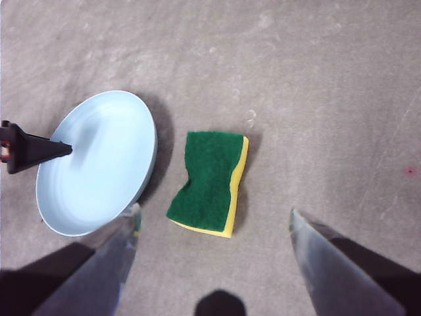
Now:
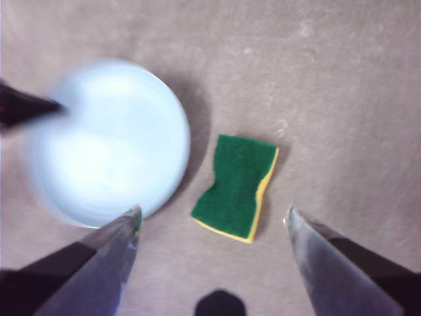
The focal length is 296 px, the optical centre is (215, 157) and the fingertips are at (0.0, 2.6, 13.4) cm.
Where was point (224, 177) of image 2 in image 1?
[195, 173]
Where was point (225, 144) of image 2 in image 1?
[193, 140]
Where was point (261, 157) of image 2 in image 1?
[229, 147]
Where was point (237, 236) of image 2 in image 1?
[213, 230]
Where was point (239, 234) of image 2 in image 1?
[214, 228]
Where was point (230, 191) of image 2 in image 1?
[202, 185]
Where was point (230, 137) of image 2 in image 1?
[198, 132]
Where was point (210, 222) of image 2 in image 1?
[185, 220]
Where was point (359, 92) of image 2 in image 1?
[322, 71]
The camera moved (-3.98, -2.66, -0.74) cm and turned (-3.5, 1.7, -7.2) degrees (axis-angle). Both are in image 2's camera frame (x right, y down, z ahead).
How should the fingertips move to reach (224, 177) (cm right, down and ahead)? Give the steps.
Match in image 1: (195, 173)
Lens distortion: small
Without the rotation = (195, 173) rotated by (3.5, -1.7, 7.2) degrees = (185, 152)
Shift in x = 185 - 224 = -39 px
Pixels from centre = 185 - 215 = -30 px
Depth = (focal length * move right - pixels from centre * move ahead) / shift = (296 * (-3.98) - (-30) * (-0.74)) / (-39) = (-1178.08 - 22.2) / (-39) = -1200.28 / (-39) = 30.8 cm
Right of the camera = (x - centre x) * depth / focal length = (224 - 215) * 30.8 / 296 = 0.9 cm
Down from the camera = (y - centre y) * depth / focal length = (177 - 157) * 30.8 / 296 = 2.1 cm
From the fingertips = (right, down, depth) - fingertips = (0.9, 2.1, 30.8) - (0.0, 2.6, 13.4) = (0.9, -0.5, 17.4) cm
Between the fingers? no
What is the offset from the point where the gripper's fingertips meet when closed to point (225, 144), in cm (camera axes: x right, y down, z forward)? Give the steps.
Match in image 1: (193, 140)
Lens distortion: small
Without the rotation = (193, 140) rotated by (3.5, -1.7, 7.2) degrees = (187, 119)
Shift in x = 187 - 225 = -38 px
Pixels from centre = 187 - 215 = -28 px
Depth = (focal length * move right - pixels from centre * move ahead) / shift = (296 * (-3.98) - (-28) * (-0.74)) / (-38) = (-1178.08 - 20.72) / (-38) = -1198.8 / (-38) = 31.5 cm
Right of the camera = (x - centre x) * depth / focal length = (225 - 215) * 31.5 / 296 = 1.1 cm
Down from the camera = (y - centre y) * depth / focal length = (144 - 157) * 31.5 / 296 = -1.4 cm
From the fingertips = (right, down, depth) - fingertips = (1.1, -1.4, 31.5) - (0.0, 2.6, 13.4) = (1.1, -4.0, 18.1) cm
Between the fingers? no
